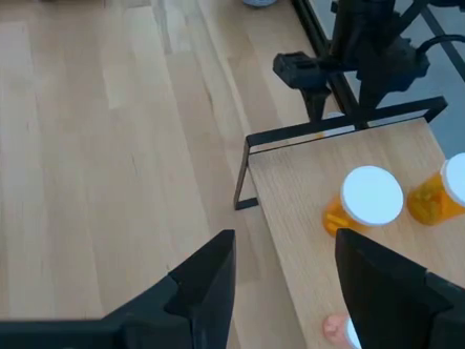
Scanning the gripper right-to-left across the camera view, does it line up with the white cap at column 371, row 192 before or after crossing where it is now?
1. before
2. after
1
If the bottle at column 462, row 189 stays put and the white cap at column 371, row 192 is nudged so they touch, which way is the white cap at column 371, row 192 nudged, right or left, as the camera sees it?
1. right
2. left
1
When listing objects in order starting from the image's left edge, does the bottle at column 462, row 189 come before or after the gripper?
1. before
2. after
2
